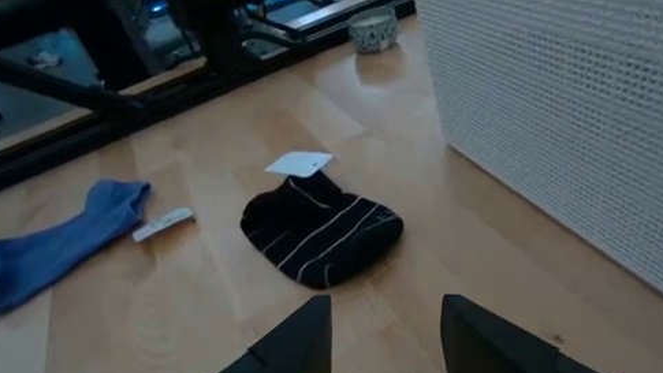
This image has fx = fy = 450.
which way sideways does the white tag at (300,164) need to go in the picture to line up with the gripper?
Right.
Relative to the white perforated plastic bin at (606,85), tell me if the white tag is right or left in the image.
Left.
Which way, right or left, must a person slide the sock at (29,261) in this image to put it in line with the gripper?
Right.
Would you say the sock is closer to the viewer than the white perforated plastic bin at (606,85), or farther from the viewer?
Farther.
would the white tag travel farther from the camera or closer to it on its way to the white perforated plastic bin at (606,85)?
Closer.
